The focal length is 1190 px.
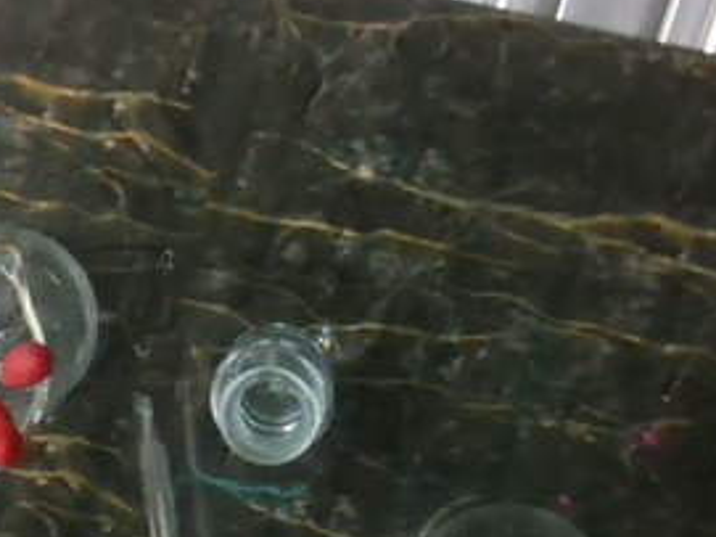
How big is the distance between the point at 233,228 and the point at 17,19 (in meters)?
0.12

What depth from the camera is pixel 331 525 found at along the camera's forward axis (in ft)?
1.63

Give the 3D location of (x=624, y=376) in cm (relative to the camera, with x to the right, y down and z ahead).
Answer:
(10.5, 4.4, 49.2)

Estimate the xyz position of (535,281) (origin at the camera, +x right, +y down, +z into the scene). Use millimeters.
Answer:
(69, 6, 487)

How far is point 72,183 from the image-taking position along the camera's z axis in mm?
479

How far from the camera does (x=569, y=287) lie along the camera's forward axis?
0.49 metres

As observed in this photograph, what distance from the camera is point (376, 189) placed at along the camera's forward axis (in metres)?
0.48

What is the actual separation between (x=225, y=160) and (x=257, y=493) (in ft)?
0.46

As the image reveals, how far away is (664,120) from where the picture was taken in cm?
48.1

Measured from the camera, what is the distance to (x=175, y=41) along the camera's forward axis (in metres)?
0.47

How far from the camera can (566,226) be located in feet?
1.59

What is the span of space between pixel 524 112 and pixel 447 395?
4.55 inches

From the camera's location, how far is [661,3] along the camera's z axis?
0.48 metres

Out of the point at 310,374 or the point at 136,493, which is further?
the point at 136,493

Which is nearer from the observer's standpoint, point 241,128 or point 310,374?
point 310,374

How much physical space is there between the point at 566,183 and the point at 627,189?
2.3cm
